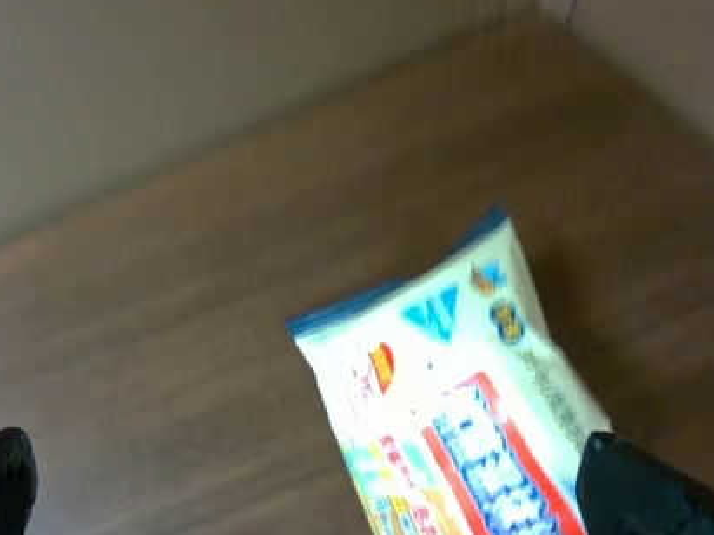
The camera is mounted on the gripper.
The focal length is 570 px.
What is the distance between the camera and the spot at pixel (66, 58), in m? It's about 0.322 m away.
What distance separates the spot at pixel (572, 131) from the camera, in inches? Maybe 14.7 in.
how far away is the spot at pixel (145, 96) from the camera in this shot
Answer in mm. Estimated at 367 mm.
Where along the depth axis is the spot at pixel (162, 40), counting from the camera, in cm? About 34.0 cm from the camera.
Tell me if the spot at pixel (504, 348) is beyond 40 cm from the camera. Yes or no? No.
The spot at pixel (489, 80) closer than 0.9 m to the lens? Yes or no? Yes.
